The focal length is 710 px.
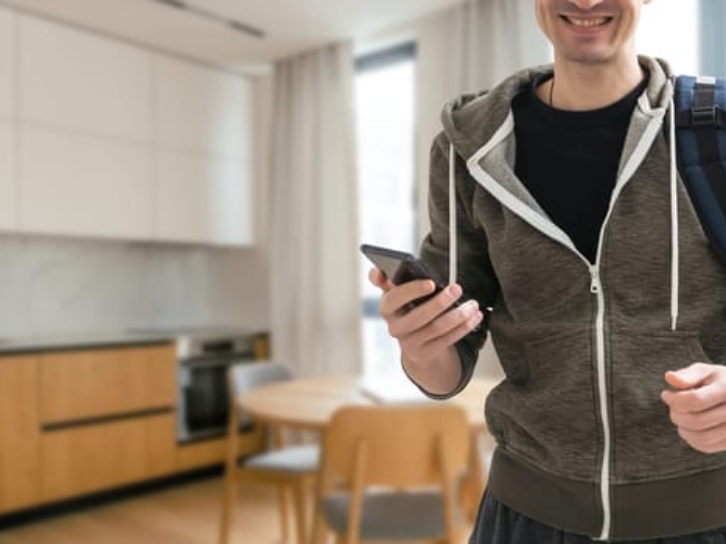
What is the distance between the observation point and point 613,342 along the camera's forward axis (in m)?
0.77

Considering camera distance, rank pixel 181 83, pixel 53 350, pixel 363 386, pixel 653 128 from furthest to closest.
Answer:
pixel 181 83 → pixel 53 350 → pixel 363 386 → pixel 653 128

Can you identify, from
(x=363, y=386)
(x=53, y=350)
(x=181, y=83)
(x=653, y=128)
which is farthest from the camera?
(x=181, y=83)

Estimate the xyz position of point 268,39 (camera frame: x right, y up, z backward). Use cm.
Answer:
(-54, 133, -411)

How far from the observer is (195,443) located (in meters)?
4.13

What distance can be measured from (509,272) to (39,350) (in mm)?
3149

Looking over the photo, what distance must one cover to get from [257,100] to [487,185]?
4267 mm

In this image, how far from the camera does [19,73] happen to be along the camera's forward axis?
3.62m

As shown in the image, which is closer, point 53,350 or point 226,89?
point 53,350

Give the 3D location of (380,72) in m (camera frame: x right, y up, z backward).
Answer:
(0.10, 1.21, -4.34)

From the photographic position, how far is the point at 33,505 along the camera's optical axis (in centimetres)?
343

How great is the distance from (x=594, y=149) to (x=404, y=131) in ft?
11.3

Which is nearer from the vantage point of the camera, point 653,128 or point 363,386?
point 653,128

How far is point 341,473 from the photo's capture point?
2.01m

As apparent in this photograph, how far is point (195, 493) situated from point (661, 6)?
132 inches

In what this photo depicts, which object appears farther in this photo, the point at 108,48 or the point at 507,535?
the point at 108,48

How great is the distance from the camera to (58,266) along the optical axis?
4198 mm

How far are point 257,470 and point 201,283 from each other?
2.55 meters

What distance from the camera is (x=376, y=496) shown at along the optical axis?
2.19 m

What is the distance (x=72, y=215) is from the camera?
385 centimetres

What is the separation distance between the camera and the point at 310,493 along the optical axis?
12.4 ft

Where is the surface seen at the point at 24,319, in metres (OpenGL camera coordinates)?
(-1.90, -0.27, -4.05)

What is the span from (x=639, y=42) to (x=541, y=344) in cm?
249
